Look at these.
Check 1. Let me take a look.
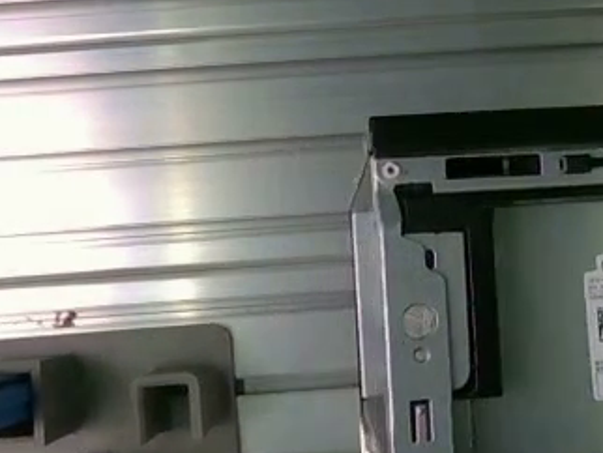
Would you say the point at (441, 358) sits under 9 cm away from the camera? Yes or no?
no

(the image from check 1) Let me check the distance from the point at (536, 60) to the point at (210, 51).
17 cm

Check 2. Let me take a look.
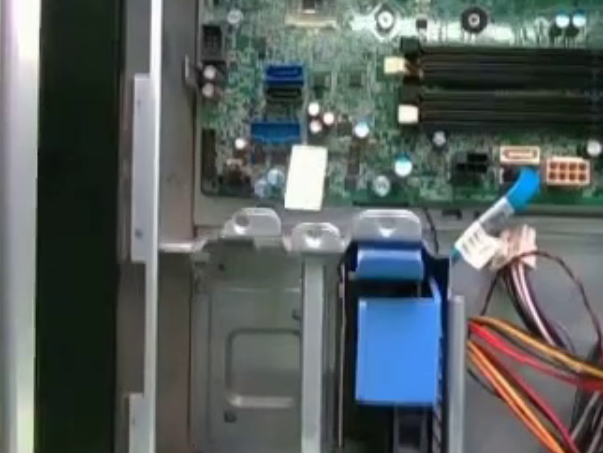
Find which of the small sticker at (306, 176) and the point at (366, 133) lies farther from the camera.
the point at (366, 133)

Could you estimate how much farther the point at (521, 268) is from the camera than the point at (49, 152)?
14 cm

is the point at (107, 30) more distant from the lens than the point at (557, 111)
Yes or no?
no

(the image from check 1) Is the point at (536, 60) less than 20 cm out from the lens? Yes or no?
no

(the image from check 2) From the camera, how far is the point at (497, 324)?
28 cm

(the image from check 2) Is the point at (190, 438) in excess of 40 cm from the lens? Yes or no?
no

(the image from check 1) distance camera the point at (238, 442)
37 cm

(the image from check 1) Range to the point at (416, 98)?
38 cm

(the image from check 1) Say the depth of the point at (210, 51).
38 cm

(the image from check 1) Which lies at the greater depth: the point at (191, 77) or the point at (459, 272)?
the point at (191, 77)

